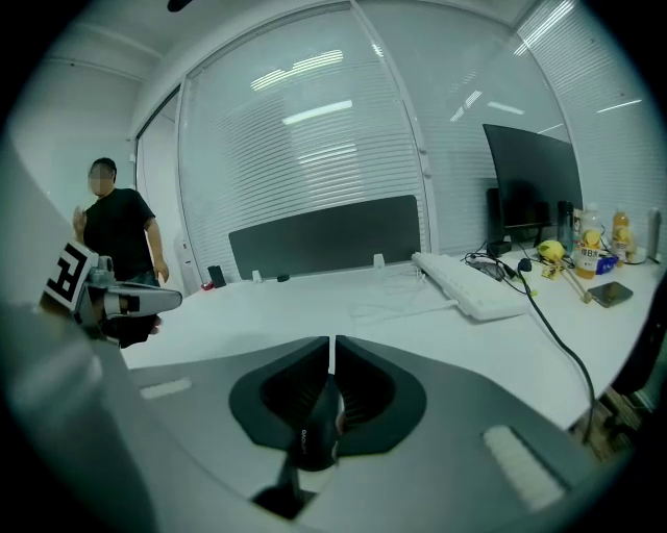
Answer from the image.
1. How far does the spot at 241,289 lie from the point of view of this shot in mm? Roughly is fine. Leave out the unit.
615
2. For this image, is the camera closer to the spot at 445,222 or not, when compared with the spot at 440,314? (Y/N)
N
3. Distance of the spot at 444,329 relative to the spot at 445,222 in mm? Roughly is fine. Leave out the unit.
456
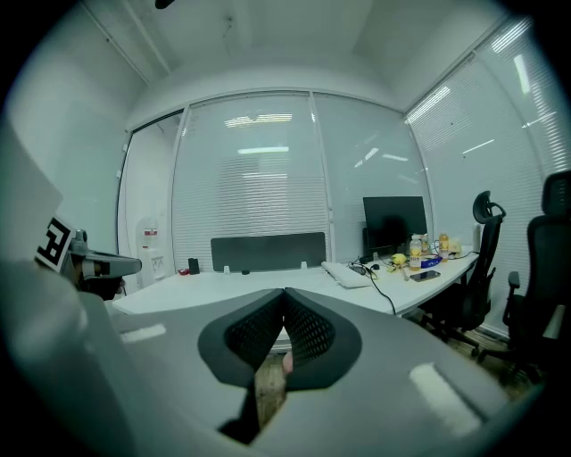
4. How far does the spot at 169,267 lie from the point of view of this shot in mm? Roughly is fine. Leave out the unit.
867
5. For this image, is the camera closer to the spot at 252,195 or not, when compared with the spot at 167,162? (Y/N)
Y
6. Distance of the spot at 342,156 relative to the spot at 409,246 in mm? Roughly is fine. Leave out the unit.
812
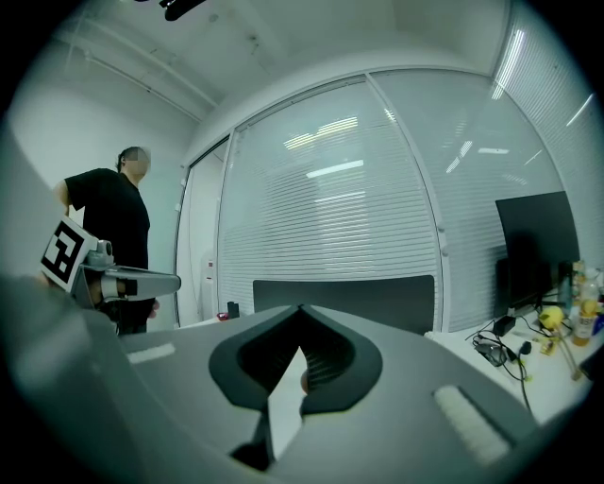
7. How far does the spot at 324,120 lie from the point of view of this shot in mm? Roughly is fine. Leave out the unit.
724
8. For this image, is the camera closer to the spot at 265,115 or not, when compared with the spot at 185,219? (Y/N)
Y
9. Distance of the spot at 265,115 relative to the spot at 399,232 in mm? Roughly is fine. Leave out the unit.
1328
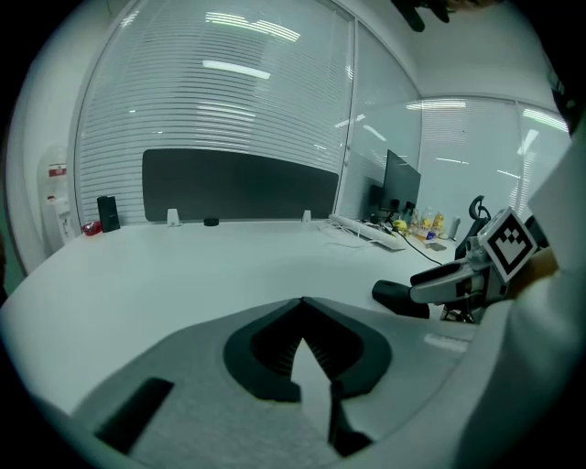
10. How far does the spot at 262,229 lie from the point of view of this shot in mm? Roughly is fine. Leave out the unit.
465
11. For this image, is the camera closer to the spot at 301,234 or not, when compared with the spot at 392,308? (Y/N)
N
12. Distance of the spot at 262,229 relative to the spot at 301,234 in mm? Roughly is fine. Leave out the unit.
137
